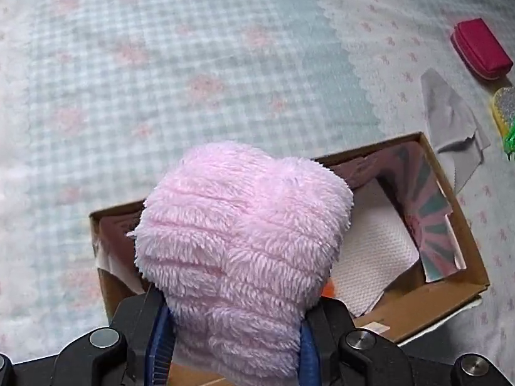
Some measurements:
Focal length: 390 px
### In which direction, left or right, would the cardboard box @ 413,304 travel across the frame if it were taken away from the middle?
right

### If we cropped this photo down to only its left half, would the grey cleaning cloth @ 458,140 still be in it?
no

